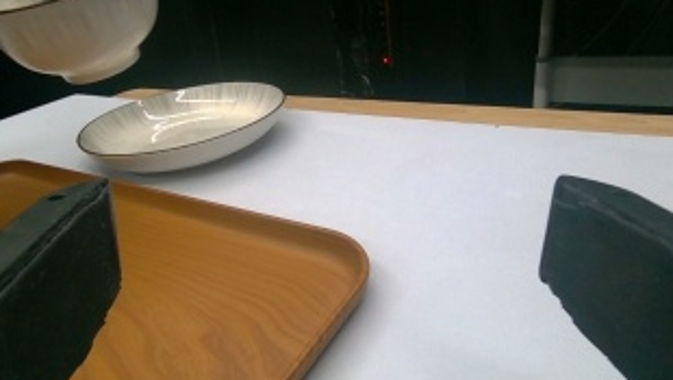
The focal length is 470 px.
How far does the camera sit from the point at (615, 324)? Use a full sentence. The estimated depth of the point at (615, 324) from the camera is 0.083 m.
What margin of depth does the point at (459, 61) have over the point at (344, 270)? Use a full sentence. Relative to the camera, the point at (459, 61) is deeper than the point at (344, 270) by 1.406 m.
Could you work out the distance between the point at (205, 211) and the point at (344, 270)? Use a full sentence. Measured in 3D, the distance from the point at (205, 211) to the point at (344, 270) is 0.101 m.
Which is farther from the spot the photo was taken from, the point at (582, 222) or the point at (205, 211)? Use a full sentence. Comparing the point at (582, 222) with the point at (205, 211), the object at greater depth is the point at (205, 211).
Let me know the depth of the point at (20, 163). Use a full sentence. Looking through the camera, the point at (20, 163) is about 0.384 m away.
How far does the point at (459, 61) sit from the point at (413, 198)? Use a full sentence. Between the point at (413, 198) and the point at (459, 61), the distance is 1.462 m.
